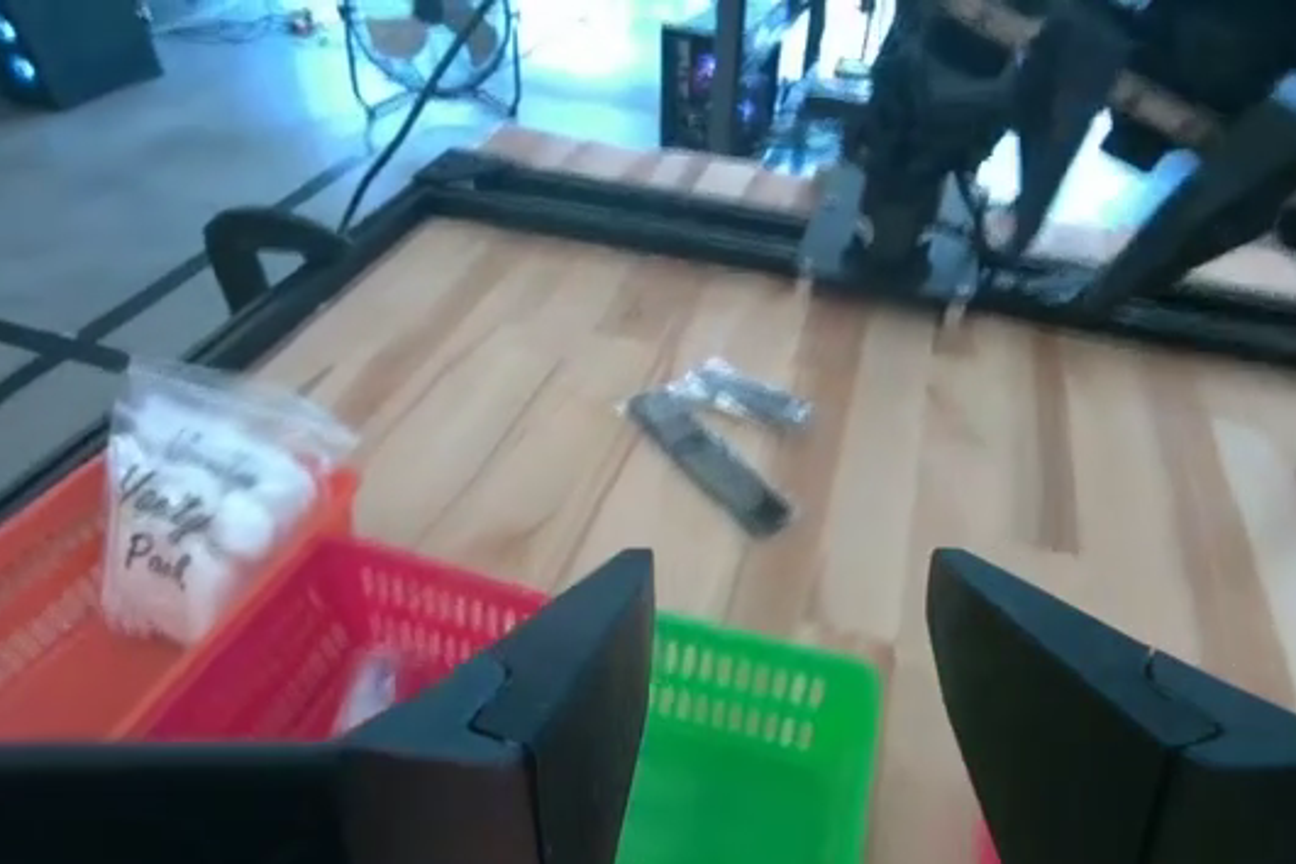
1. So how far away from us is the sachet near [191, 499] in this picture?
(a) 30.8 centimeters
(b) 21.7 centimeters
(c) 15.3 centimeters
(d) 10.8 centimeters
(a) 30.8 centimeters
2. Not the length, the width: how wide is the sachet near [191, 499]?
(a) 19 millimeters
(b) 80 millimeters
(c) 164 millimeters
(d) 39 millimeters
(b) 80 millimeters
